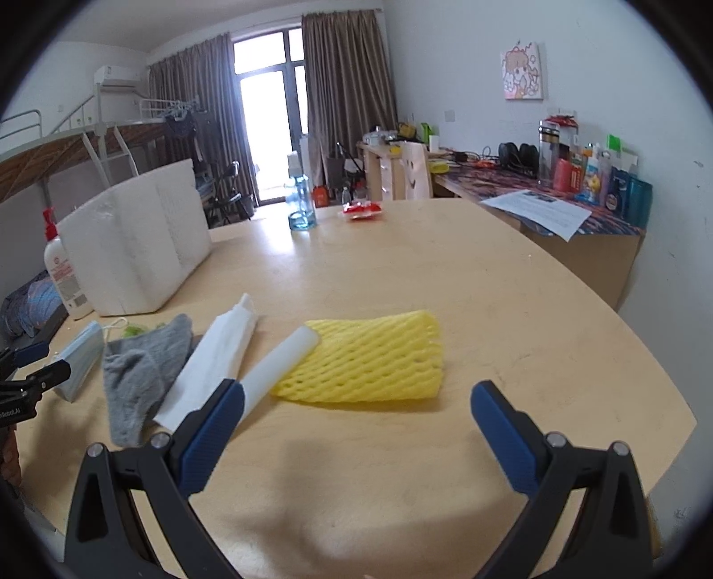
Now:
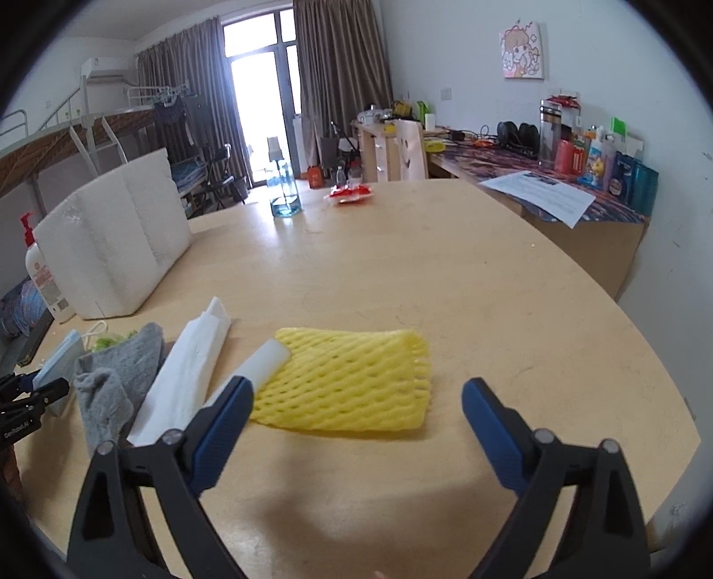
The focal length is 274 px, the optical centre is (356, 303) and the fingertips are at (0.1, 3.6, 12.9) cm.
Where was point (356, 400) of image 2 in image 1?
[382, 370]
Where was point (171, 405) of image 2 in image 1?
[203, 388]
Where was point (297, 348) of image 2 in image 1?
[324, 335]
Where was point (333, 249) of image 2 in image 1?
[349, 258]
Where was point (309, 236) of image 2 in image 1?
[326, 247]
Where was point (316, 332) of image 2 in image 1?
[341, 322]
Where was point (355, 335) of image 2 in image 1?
[379, 318]
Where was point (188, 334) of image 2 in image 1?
[220, 325]
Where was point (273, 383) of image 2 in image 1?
[304, 363]
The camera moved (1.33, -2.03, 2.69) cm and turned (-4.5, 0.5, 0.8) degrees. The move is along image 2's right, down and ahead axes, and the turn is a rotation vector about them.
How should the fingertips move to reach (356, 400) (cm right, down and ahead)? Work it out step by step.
Match in image 1: (382, 370)
Lens distortion: small
Without the rotation = (382, 370) rotated by (4.5, -0.5, -0.8) degrees = (380, 347)
Disparity in y = 347 - 400 = -53 px
Pixels from centre = 347 - 303 = 44 px
Depth = (focal length × move down - pixels from centre × move ahead) / disparity = (274 × (-2.03) - 44 × 2.69) / (-53) = (-556.22 - 118.36) / (-53) = -674.58 / (-53) = 12.7 cm
Right of the camera ≈ 0.0 cm
Down from the camera ≈ 4.7 cm
Offset = (right, down, depth) - fingertips = (0.0, 4.7, 12.7) - (0.1, 3.6, 12.9) = (-0.1, 1.1, -0.2) cm
Between the fingers? yes
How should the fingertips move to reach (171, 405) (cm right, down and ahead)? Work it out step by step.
Match in image 1: (203, 388)
Lens distortion: too large to triangulate
Estimated depth ≈ 14.1 cm
Right of the camera ≈ -12.3 cm
Down from the camera ≈ 6.8 cm
Offset = (right, down, depth) - fingertips = (-12.3, 6.8, 14.1) - (0.1, 3.6, 12.9) = (-12.4, 3.2, 1.2) cm
Between the fingers? no
